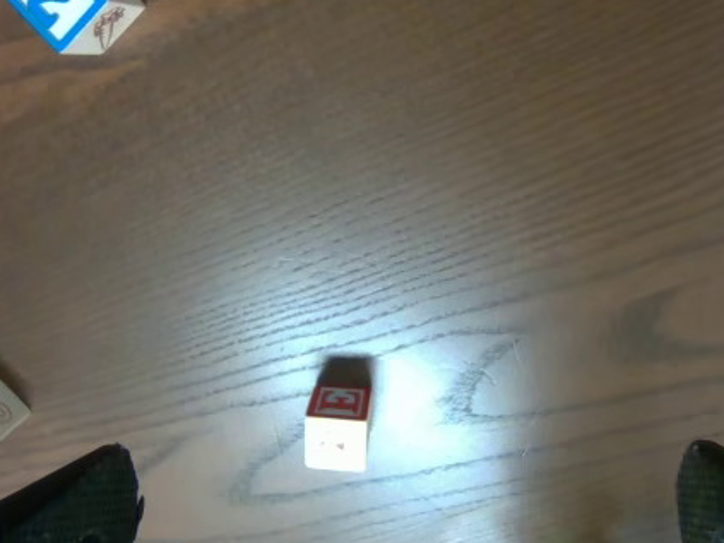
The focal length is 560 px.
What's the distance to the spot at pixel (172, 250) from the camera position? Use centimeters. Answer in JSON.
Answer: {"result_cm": 27.5}
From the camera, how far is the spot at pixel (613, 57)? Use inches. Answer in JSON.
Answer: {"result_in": 8.7}
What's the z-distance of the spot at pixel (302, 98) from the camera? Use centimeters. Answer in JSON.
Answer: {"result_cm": 24.2}
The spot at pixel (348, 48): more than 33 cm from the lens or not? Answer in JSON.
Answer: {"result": false}
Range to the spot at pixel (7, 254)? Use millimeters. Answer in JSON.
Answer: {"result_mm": 286}
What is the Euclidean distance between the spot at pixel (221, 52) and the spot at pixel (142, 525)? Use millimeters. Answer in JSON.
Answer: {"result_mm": 278}
